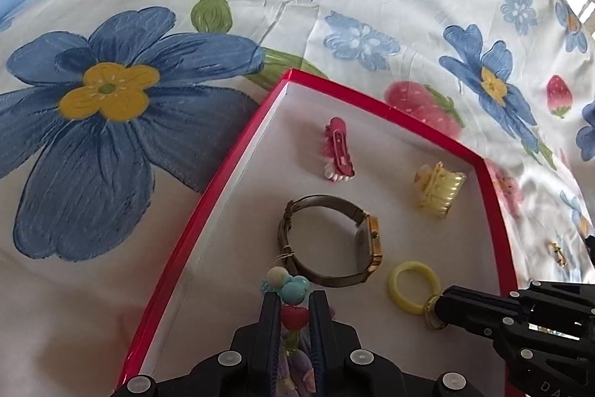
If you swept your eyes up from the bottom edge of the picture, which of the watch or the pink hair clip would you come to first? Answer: the watch
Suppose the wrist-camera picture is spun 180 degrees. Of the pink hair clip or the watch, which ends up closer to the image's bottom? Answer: the pink hair clip
